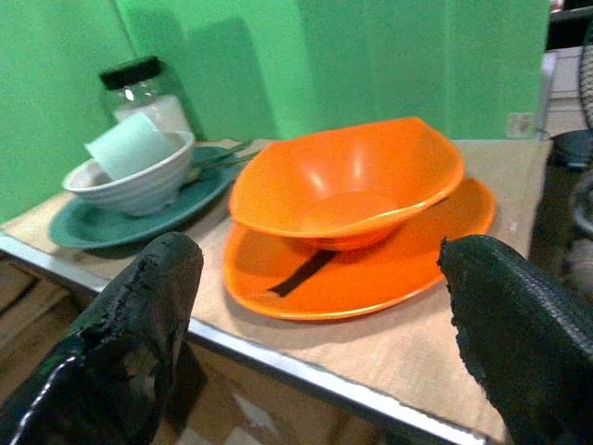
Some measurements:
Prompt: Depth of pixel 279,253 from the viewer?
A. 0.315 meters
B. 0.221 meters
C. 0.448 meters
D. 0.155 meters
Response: A. 0.315 meters

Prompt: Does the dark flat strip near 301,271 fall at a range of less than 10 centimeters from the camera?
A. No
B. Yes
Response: A. No

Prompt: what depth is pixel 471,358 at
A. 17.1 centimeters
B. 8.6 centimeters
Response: B. 8.6 centimeters

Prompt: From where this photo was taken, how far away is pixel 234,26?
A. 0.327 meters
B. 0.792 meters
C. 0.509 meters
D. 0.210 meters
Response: C. 0.509 meters

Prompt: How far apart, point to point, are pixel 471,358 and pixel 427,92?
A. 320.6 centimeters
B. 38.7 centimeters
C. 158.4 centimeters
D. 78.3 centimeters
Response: B. 38.7 centimeters

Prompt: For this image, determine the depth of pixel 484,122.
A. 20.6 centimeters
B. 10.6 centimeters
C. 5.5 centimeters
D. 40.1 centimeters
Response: D. 40.1 centimeters

